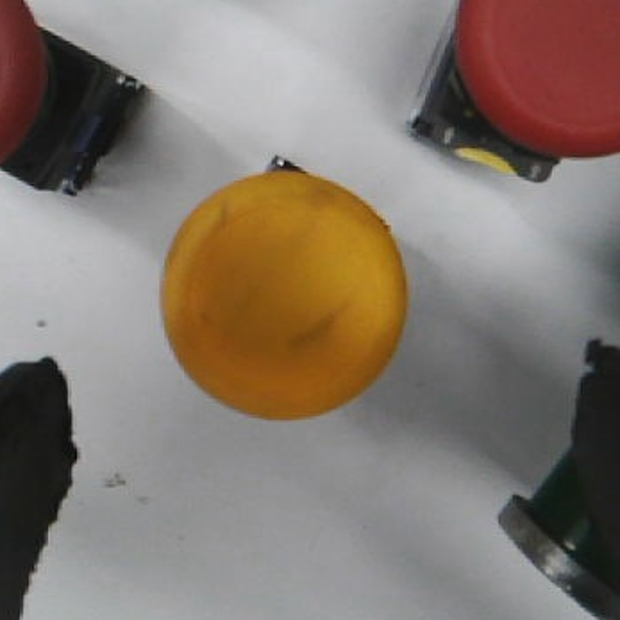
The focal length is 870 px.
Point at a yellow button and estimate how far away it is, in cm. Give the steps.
Location: (286, 283)
Endpoints: (284, 172), (284, 418)
Size in pixels = 418 − 172 = 246 px
Actual size ≈ 3.8 cm
Distance from the camera = focal length × actual size / size in pixels = 870 × 3.8 / 246 = 13.4 cm
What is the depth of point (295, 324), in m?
0.132
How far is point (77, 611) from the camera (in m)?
0.208
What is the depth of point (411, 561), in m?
0.209
